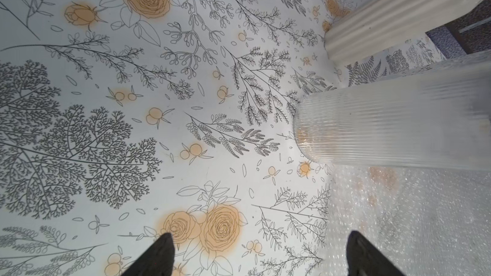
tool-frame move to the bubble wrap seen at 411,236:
Right 26cm, then down 23cm, then forward 17cm.
